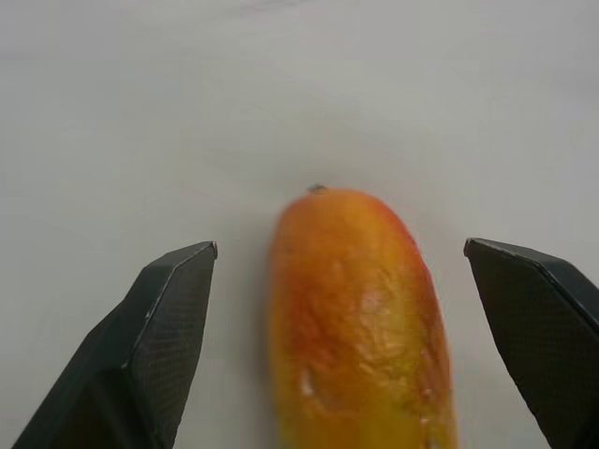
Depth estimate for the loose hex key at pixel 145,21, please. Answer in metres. This photo doesn't show any loose hex key.
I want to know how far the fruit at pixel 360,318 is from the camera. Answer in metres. 0.089 m
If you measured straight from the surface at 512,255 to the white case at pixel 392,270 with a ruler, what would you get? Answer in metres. I don't see the white case anywhere in the frame.
